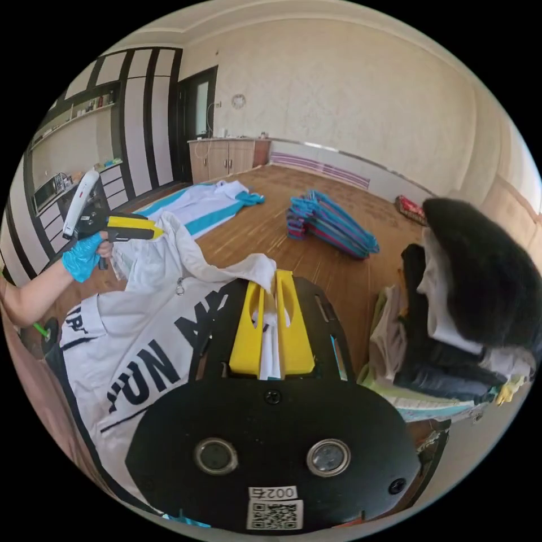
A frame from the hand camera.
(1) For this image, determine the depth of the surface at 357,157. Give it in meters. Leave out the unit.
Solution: 1.76
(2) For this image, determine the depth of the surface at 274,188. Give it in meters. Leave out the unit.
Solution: 1.32
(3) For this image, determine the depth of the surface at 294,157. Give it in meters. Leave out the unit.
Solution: 2.13
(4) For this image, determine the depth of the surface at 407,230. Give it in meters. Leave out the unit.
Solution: 1.19
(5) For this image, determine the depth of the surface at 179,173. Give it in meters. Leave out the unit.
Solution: 3.18
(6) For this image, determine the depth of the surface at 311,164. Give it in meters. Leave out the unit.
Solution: 2.09
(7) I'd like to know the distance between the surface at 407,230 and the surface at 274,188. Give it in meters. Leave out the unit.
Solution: 1.37
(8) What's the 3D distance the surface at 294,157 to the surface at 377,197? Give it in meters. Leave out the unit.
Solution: 1.42
